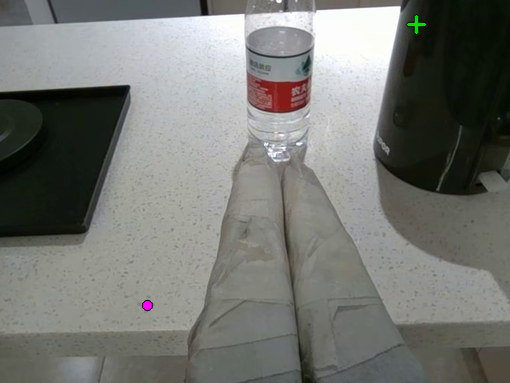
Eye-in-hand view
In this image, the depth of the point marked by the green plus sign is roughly 13.8 inches.
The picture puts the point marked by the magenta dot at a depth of 13.3 inches.
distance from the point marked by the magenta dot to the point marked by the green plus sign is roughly 11.9 inches
